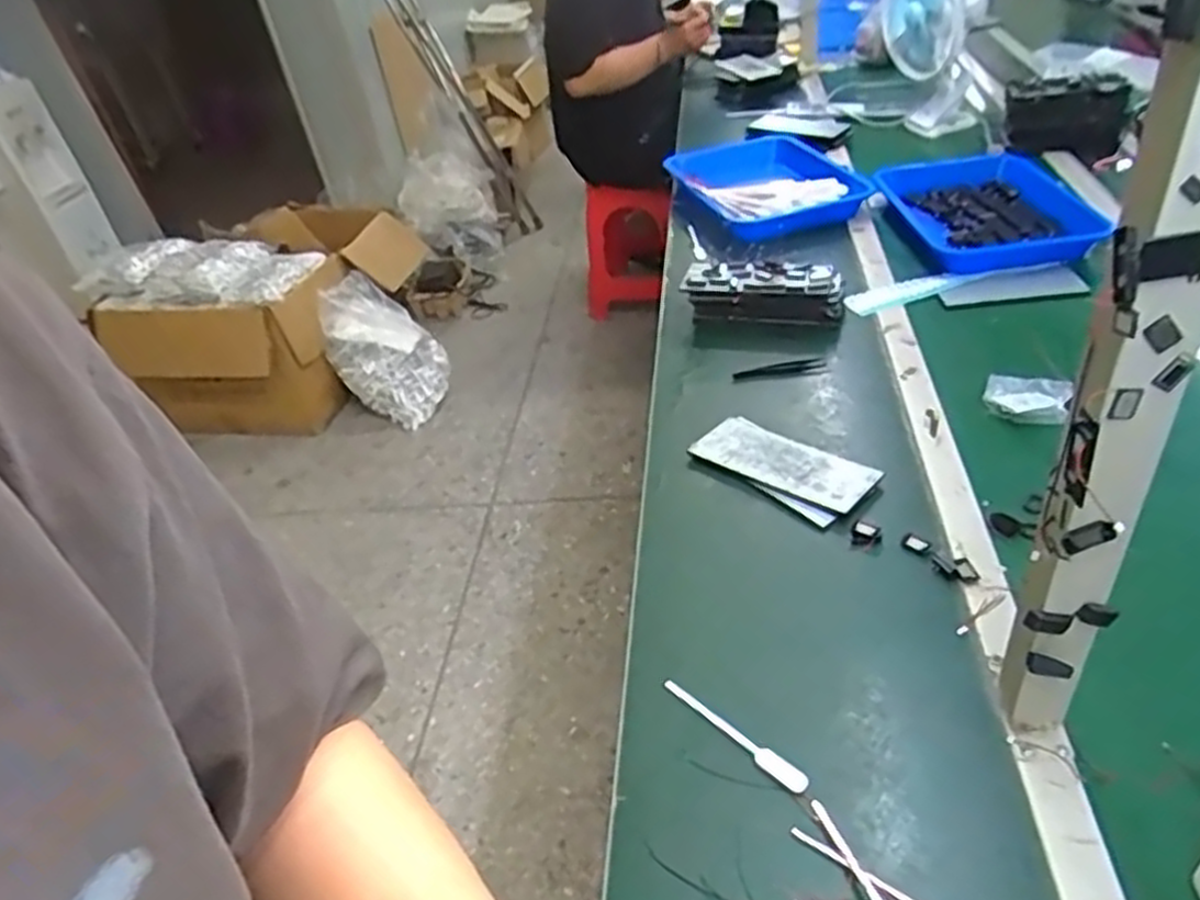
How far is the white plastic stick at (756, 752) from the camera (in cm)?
64.7
